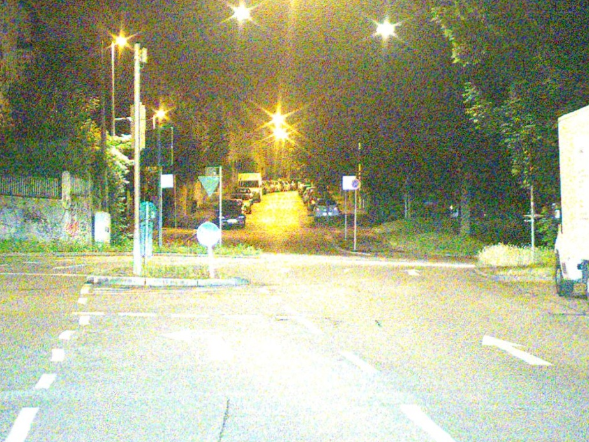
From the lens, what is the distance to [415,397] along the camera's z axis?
17.5 m

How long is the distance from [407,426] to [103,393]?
308cm

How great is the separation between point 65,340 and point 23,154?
159 ft

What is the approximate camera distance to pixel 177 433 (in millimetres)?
14545

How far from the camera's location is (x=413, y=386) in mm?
18516

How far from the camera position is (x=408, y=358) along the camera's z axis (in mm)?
21780

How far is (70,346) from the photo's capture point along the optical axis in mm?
22413

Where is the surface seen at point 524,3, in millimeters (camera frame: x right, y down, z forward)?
(4539, -4269, 43205)

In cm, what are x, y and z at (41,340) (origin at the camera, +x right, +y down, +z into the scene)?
(-272, 127, 2347)

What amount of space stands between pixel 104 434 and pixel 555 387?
213 inches

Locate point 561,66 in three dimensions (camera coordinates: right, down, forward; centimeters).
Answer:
(524, -302, 4284)

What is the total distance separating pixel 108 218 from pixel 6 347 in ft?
175

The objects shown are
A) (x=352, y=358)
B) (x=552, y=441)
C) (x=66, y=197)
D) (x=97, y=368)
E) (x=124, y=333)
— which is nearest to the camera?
(x=552, y=441)

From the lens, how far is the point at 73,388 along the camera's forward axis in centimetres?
1785

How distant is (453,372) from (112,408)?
187 inches

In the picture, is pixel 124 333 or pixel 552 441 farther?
pixel 124 333

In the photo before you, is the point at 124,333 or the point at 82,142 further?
the point at 82,142

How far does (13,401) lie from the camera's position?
16796 millimetres

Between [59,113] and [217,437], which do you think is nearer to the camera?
[217,437]

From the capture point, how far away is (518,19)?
45.0m

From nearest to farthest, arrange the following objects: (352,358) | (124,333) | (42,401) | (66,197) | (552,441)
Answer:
(552,441) < (42,401) < (352,358) < (124,333) < (66,197)

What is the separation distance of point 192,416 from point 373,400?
6.68 feet

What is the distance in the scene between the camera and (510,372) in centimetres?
2018
